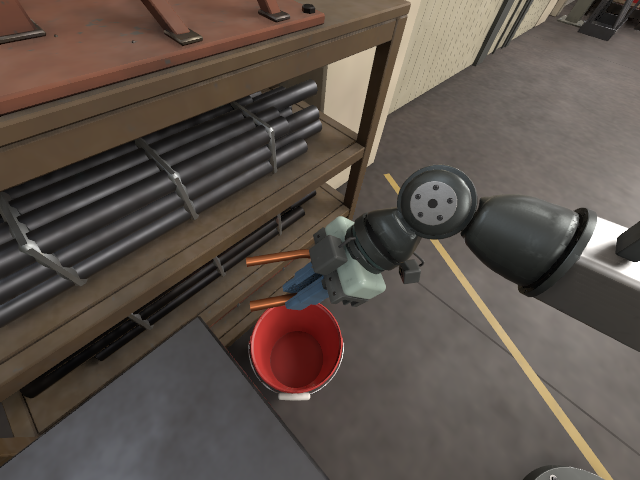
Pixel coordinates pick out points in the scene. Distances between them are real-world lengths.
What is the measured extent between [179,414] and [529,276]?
0.367 metres

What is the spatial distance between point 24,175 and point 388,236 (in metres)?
0.376

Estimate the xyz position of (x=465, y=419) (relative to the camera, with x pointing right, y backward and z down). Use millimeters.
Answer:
(521, -951, 642)

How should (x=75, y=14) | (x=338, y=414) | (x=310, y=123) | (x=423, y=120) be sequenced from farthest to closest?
(x=423, y=120) → (x=338, y=414) → (x=310, y=123) → (x=75, y=14)

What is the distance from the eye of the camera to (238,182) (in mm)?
628

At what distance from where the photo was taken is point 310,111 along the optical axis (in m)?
0.735

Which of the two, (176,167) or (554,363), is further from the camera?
(554,363)

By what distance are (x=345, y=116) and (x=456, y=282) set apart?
92.5 cm

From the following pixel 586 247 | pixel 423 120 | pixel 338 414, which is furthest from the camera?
pixel 423 120

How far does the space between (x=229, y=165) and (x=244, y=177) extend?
55 millimetres

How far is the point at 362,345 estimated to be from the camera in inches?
42.16

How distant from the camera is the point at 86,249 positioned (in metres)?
0.458

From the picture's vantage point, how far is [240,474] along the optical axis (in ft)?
0.873

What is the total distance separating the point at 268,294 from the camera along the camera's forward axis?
3.545 ft

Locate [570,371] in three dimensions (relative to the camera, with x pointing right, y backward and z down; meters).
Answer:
(1.010, -1.072, 0.530)

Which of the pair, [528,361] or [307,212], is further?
[528,361]

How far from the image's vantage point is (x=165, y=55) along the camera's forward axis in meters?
0.306

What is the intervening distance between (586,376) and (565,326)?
0.658 feet

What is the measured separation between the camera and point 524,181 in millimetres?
1730

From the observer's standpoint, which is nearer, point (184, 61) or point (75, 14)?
point (184, 61)

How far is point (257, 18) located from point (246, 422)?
21.02 inches

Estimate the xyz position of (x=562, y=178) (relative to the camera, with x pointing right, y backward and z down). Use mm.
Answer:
(1621, -1777, -411)

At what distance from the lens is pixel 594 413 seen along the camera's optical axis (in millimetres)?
992
